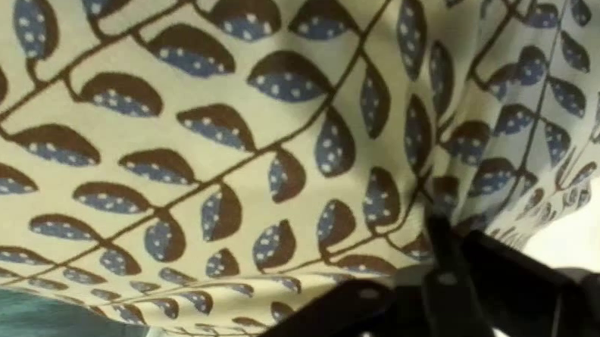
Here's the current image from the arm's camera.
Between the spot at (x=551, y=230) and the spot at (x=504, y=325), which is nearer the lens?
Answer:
The spot at (x=504, y=325)
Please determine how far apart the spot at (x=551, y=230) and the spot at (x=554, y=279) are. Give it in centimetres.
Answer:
About 33.6 centimeters
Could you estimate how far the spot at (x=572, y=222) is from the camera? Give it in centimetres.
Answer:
About 41.7 centimeters
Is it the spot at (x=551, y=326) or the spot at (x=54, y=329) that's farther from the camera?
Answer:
The spot at (x=54, y=329)
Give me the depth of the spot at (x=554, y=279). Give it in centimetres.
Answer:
About 11.9 centimeters
